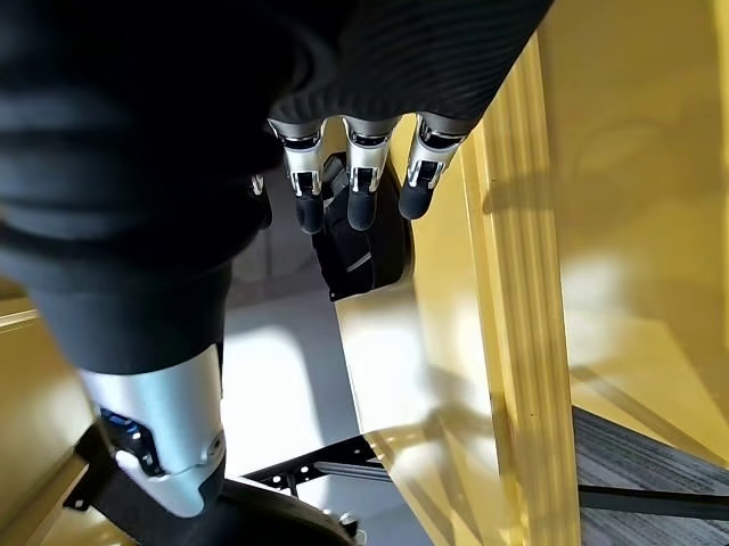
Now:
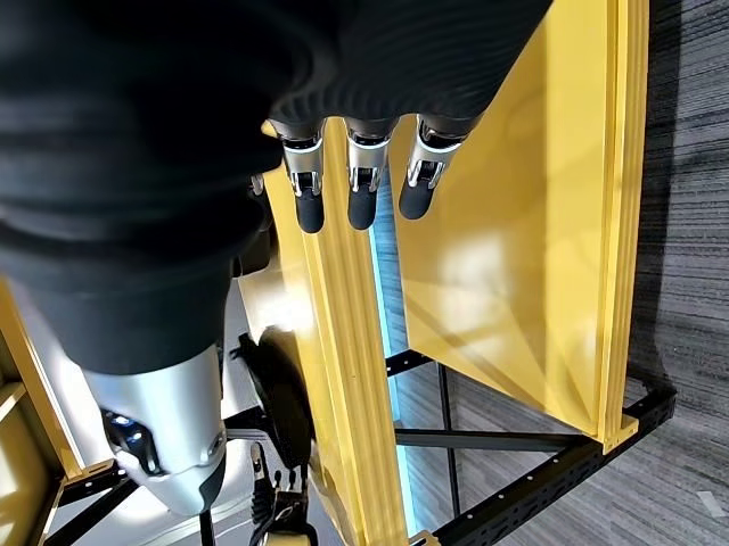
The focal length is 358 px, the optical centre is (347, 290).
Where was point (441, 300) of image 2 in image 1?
[565, 326]
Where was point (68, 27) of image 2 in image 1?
on the gripper
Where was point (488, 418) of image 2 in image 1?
[618, 471]
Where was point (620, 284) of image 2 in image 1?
out of view
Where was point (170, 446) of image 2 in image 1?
on the gripper
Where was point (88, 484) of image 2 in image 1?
hidden
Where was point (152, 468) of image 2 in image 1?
on the gripper
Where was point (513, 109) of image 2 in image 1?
[670, 99]
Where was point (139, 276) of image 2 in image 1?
on the gripper
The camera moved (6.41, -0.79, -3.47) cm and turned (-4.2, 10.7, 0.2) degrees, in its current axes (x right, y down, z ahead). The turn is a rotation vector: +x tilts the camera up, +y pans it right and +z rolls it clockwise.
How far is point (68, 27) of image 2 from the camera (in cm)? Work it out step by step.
Match in image 1: it moves with the camera, so can't triangulate
Estimated depth ≈ 3.6 cm
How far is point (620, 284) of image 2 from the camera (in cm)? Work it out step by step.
Match in image 1: out of view, so can't triangulate
Estimated depth ≈ 41.9 cm
